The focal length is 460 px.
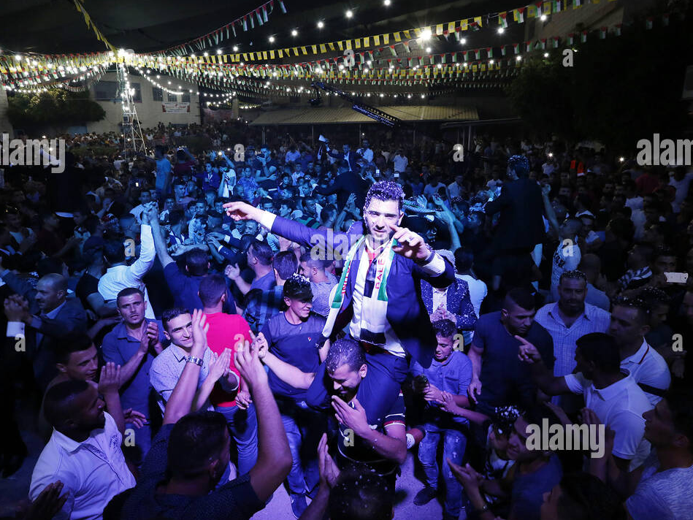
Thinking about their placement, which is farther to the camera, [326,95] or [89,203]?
[326,95]

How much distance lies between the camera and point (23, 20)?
21948 mm

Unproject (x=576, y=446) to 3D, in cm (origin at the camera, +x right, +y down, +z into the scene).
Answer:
(131, 107, 259)

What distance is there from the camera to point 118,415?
3.02 metres

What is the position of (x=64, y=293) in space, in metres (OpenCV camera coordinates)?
(-2.36, 0.28, 3.88)

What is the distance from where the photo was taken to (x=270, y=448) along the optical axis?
200 centimetres

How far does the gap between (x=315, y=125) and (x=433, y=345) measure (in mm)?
36003

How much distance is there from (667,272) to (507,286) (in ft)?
5.61

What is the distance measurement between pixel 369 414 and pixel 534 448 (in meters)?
0.97

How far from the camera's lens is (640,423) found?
2591 mm

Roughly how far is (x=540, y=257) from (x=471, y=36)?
28.5 metres

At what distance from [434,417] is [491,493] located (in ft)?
3.18

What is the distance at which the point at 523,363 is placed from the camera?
3.36 metres

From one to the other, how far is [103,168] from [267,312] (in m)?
11.8

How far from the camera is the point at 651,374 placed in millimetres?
3032

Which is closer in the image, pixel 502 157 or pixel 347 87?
pixel 502 157

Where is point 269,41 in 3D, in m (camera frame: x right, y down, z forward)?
(-5.27, -14.89, 32.56)

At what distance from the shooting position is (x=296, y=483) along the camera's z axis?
12.0 ft

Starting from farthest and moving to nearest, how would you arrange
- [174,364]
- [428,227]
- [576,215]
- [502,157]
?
[502,157] > [576,215] > [428,227] > [174,364]

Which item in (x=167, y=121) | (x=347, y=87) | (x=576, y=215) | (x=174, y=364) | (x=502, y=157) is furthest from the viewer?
(x=167, y=121)

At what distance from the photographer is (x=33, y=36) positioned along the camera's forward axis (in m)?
23.7

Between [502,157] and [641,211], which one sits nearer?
[641,211]

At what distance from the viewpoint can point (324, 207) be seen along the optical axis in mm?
7378
